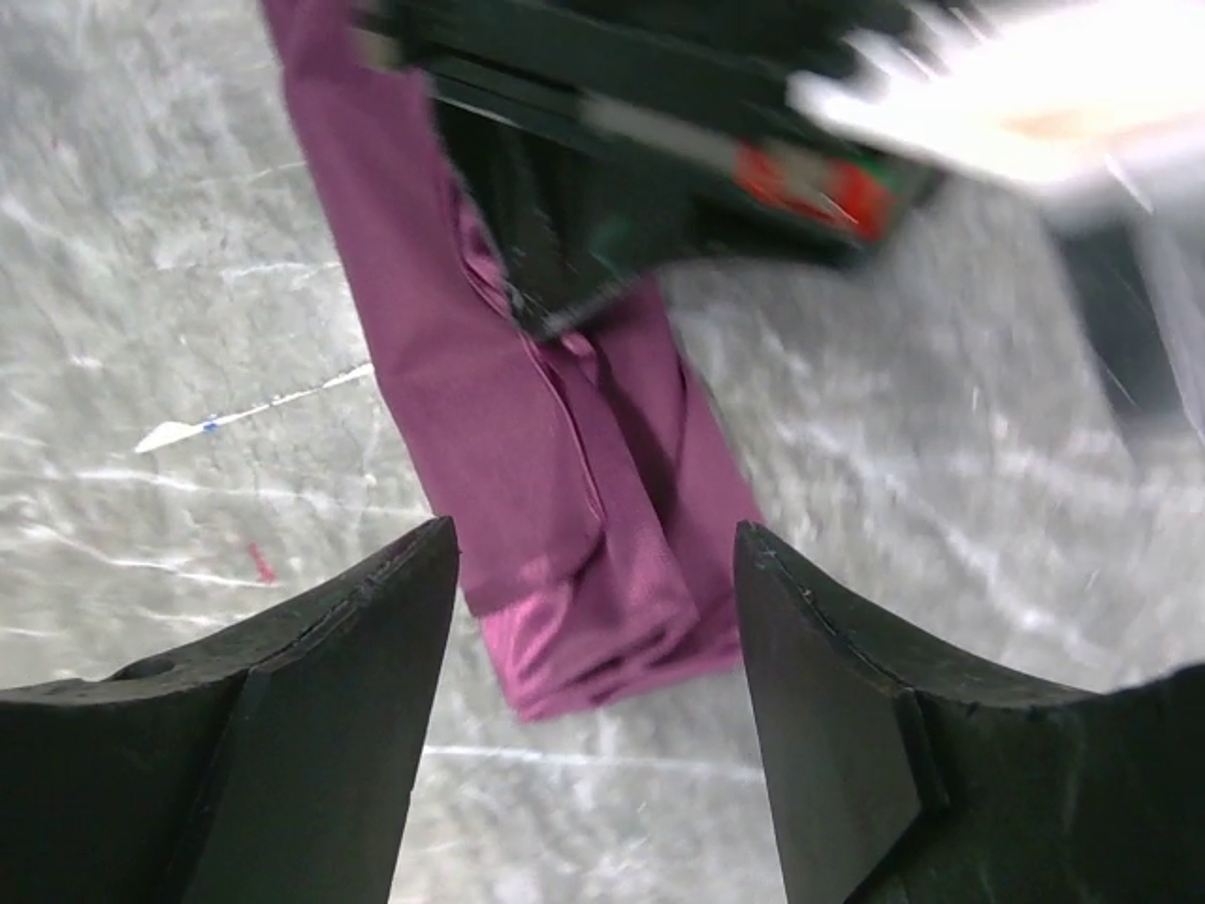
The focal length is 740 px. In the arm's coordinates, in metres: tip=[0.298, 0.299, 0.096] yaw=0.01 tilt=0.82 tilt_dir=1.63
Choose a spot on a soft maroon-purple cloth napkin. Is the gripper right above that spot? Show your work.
Soft maroon-purple cloth napkin: at (575, 456)
Going straight down, the gripper lands at: (606, 512)
Error right in the picture ≈ -0.009 m
Error up in the picture ≈ 0.013 m
Picture right, in the arm's axes = (cos(yaw), sin(yaw)) = (cos(0.01), sin(0.01)) = (1.000, 0.010)
Picture up, in the arm's axes = (-sin(yaw), cos(yaw)) = (-0.010, 1.000)
Move = error right × picture right + error up × picture up = -0.009 × (1.000, 0.010) + 0.013 × (-0.010, 1.000) = (-0.009, 0.013) m
Goal = tip + move = (0.298, 0.299) + (-0.009, 0.013) = (0.289, 0.312) m
Distance to move = √((-0.009)² + 0.013²) = 0.016 m
Lined up (within 0.02 m)? 0.016 < 0.02, so yes
